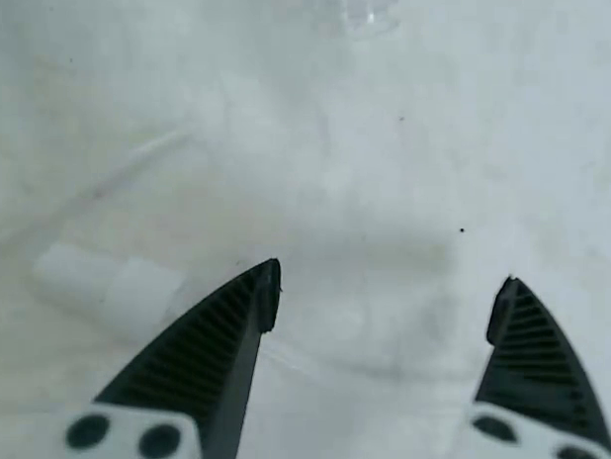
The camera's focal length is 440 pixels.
the point at (451, 414) distance from lens = 0.151m.
closer to viewer the point at (495, 59) vs the point at (210, 322) = The point at (210, 322).
the point at (465, 63) depth from viewpoint = 0.133m.
depth reading for the point at (508, 224) = 0.141m.
the point at (127, 339) camera depth = 0.148m.
the point at (353, 58) depth value = 0.134m.
the point at (495, 59) ↔ the point at (465, 63) distance = 0.009m.
